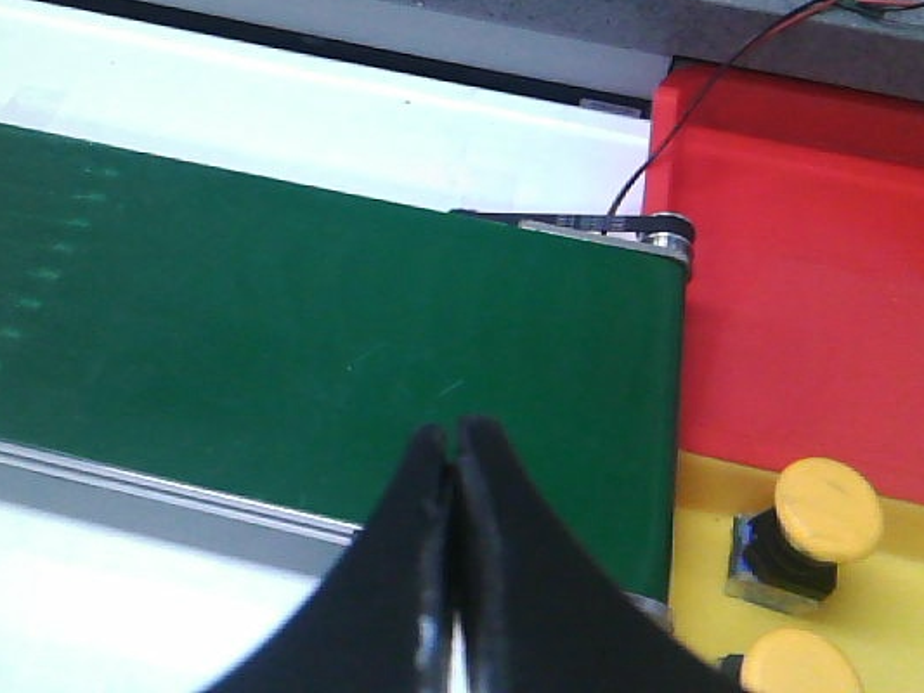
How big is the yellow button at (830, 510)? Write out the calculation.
Physical size ≈ 3.6 cm
Endpoints: (777, 510), (879, 510)
Size in the image = 879 - 777 = 102 px
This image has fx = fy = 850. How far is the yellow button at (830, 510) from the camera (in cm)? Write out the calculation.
Depth = focal length · physical size / size in the image = 850 · 3.6 / 102 = 30.0 cm
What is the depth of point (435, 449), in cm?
10.2
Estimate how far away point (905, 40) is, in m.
0.445
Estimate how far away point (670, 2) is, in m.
0.459
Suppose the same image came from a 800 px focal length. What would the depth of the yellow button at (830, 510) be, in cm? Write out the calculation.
Depth = focal length · physical size / size in the image = 800 · 3.6 / 102 = 28.2 cm
